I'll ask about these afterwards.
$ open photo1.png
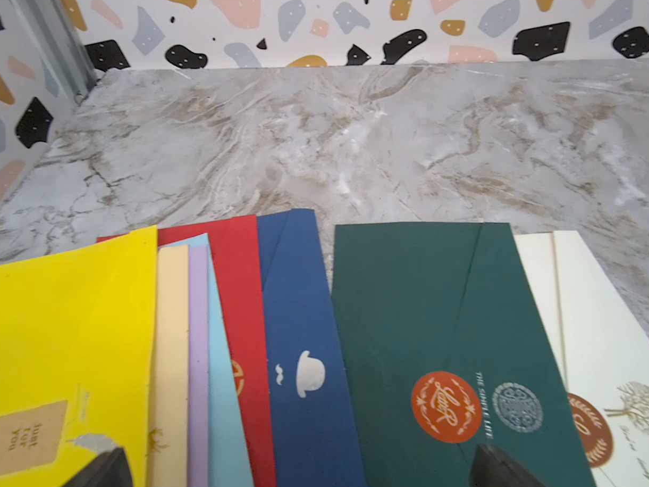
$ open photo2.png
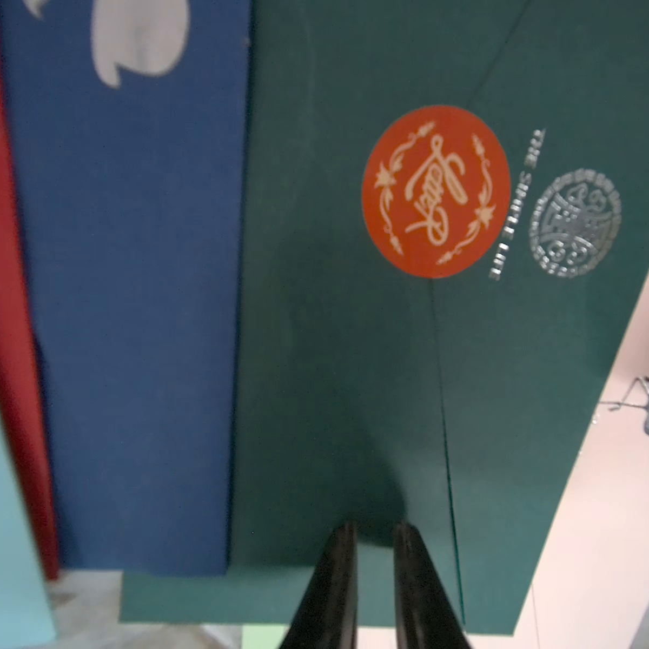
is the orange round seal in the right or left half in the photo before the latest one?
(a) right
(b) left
a
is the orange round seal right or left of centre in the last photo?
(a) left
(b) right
b
